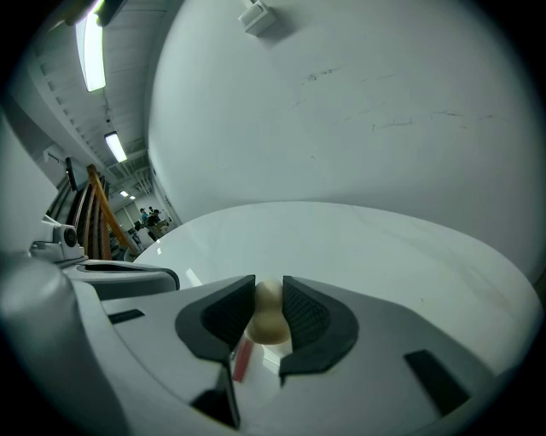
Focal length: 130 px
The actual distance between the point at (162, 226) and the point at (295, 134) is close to 4818mm.
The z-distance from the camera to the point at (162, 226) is 3472mm.
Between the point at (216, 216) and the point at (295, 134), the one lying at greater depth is the point at (216, 216).
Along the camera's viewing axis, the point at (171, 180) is 1459mm out.
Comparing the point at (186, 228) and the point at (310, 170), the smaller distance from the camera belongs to the point at (310, 170).
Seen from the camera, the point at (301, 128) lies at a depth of 294mm.
